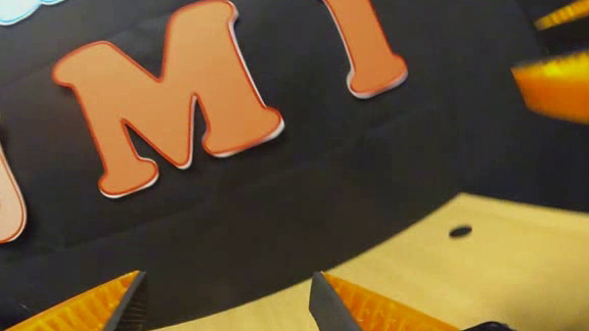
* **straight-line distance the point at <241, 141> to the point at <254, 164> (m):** 0.061
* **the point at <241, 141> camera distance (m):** 0.648
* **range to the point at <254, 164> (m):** 0.666
